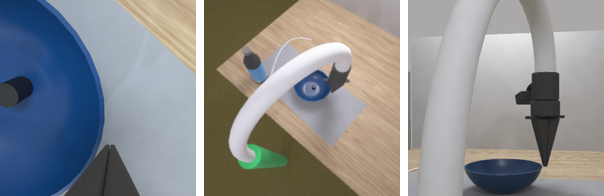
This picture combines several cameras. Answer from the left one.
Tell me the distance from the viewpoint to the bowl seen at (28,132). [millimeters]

196 millimeters

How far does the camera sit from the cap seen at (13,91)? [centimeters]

16 centimeters

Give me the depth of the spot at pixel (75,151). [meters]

0.17 meters

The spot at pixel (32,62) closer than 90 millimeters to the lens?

no

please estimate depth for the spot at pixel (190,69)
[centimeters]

17 centimeters

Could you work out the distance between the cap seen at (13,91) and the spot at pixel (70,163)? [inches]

3 inches

